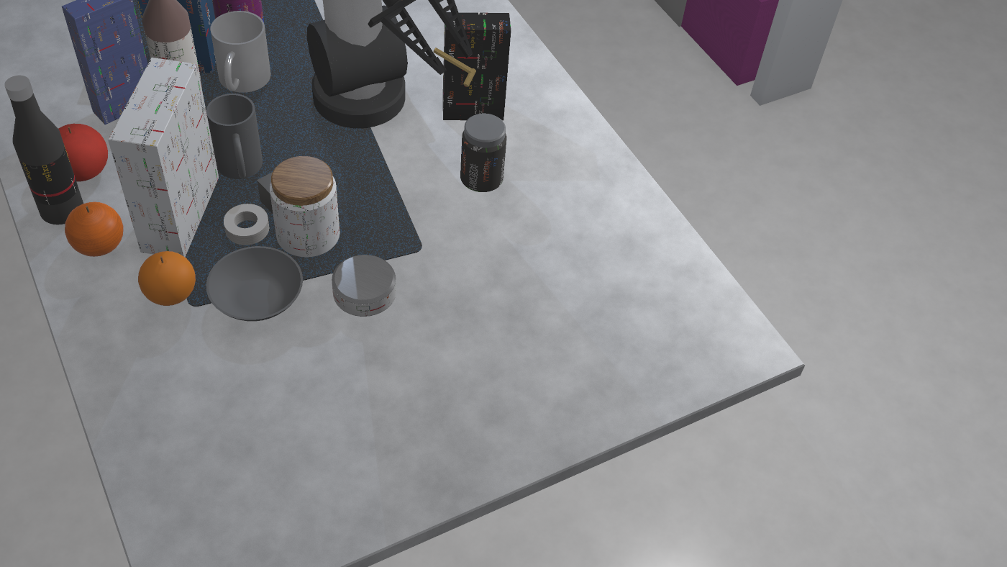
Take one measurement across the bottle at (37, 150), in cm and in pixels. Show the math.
Real span ≈ 6.0 cm
Edges: (18, 157), (62, 141)
Apparent span = √((62 - 18)² + (157 - 141)²) = 47 px
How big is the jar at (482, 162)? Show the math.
Real span ≈ 11.4 cm
Edges: (481, 191), (485, 114)
Apparent span = √((485 - 481)² + (191 - 114)²) = 77 px
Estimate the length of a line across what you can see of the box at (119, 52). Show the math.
Real span ≈ 9.4 cm
Edges: (79, 65), (143, 46)
Apparent span = √((143 - 79)² + (65 - 46)²) = 67 px
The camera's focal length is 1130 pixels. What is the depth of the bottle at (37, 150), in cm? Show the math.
Depth = focal length × real span / apparent span = 1130 × 6.0 / 47 = 144.3 cm
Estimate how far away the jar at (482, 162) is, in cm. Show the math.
Depth = focal length × real span / apparent span = 1130 × 11.4 / 77 = 167.3 cm
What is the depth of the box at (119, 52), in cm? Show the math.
Depth = focal length × real span / apparent span = 1130 × 9.4 / 67 = 158.5 cm
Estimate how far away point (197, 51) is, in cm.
174.8
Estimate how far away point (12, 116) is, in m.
1.70
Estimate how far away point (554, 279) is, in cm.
156.1
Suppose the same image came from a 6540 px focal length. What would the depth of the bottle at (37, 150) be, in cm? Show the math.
Depth = focal length × real span / apparent span = 6540 × 6.0 / 47 = 834.9 cm
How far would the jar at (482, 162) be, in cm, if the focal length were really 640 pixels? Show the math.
Depth = focal length × real span / apparent span = 640 × 11.4 / 77 = 94.8 cm
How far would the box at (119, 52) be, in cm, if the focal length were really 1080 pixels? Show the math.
Depth = focal length × real span / apparent span = 1080 × 9.4 / 67 = 151.5 cm
